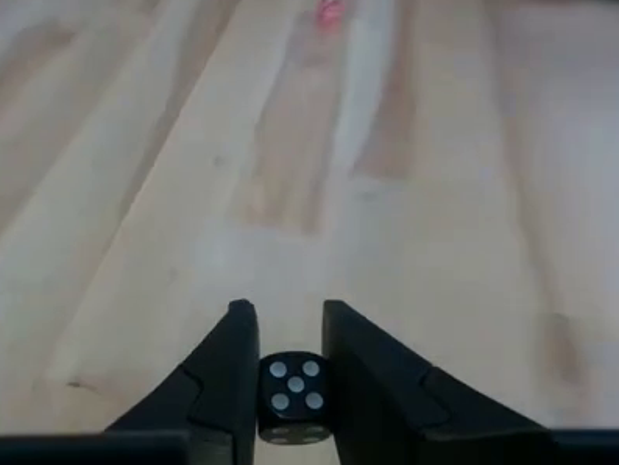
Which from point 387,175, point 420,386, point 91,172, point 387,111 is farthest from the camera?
point 387,111

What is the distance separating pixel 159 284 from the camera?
20.1cm

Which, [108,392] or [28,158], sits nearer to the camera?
[108,392]

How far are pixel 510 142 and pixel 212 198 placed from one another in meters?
0.173

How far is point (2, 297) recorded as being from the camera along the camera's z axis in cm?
18.6

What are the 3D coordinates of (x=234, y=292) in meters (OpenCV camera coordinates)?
(-0.031, 0.024, 0.205)

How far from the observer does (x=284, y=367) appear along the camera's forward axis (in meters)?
0.094

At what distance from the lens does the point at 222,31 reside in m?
0.346

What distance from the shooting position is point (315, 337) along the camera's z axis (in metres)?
0.197

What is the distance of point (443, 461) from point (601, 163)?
0.292 meters

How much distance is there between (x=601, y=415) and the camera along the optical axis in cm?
19.3

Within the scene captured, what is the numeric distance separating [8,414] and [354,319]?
0.434ft

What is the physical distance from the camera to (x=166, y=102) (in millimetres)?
285

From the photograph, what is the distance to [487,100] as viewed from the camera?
0.328m

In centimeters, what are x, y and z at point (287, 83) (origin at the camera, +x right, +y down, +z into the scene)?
(-1.4, -9.1, 31.3)

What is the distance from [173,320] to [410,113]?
0.628 ft

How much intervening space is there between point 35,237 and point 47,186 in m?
0.032

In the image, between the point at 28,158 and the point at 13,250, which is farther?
the point at 28,158

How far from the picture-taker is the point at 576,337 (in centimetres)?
21.5

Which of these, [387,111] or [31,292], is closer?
[31,292]

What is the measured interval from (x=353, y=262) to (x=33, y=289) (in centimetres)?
13.3

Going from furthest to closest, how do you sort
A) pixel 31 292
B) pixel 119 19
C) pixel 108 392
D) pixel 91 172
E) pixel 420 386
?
1. pixel 119 19
2. pixel 91 172
3. pixel 31 292
4. pixel 108 392
5. pixel 420 386

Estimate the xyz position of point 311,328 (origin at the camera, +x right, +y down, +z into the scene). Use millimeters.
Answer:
(0, 37, 199)
